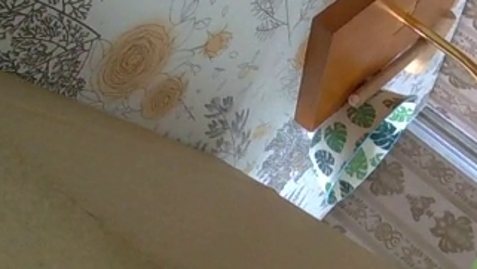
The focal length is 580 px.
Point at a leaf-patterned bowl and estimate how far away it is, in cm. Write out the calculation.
Pixel: (355, 138)
Edges: (318, 176), (399, 96)
Span in pixels = sqrt((399 - 318)**2 + (176 - 96)**2) = 114 px
True span ~ 9.5 cm
Distance from the camera = focal length * true span / span in pixels = 580 * 9.5 / 114 = 48.3 cm
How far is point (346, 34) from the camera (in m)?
0.386
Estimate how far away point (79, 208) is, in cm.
12.5
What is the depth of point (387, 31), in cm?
45.6
